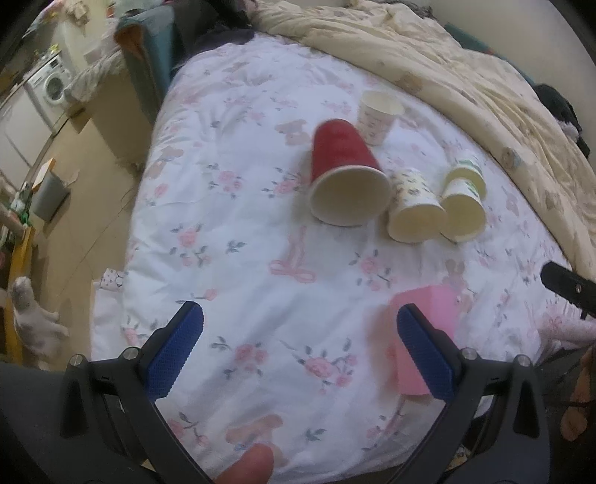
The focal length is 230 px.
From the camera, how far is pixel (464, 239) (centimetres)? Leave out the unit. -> 24.6
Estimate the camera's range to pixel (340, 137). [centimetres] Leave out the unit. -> 23.0
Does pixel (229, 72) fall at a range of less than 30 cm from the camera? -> Nope.
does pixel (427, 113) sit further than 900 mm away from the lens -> Nope.
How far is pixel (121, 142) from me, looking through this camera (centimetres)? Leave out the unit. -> 62.5
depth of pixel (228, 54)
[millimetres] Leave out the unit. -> 433
